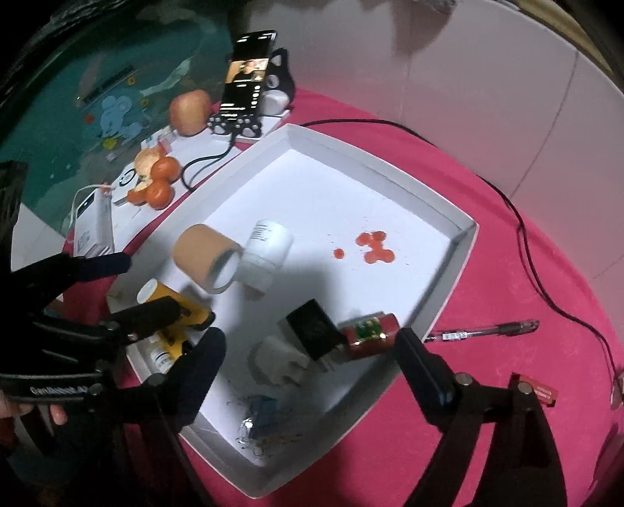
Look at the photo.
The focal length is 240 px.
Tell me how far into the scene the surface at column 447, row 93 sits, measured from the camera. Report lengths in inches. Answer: Roughly 8.2 inches.
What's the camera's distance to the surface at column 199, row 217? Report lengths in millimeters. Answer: I'd estimate 256 millimeters.
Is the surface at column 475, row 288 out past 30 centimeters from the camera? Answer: no
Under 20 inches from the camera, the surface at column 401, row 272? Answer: yes
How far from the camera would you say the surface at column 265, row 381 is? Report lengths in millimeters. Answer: Its depth is about 184 millimeters.
